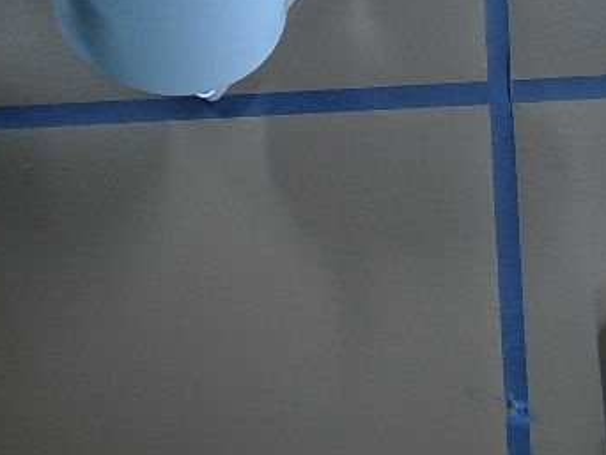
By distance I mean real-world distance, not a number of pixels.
Q: Distance of the spot at pixel (594,369) relative to the spot at pixel (85,232)? Roughly is fine. Don't use digits.
A: twenty-two centimetres
Q: By what amount is the spot at pixel (594,369) deeper than the spot at pixel (190,22)? Roughly is fine. Don't use digits.
A: eleven centimetres
Q: What is the depth value of the spot at pixel (605,64)? Roughly is fine. Don't use digits.
A: thirty-three centimetres
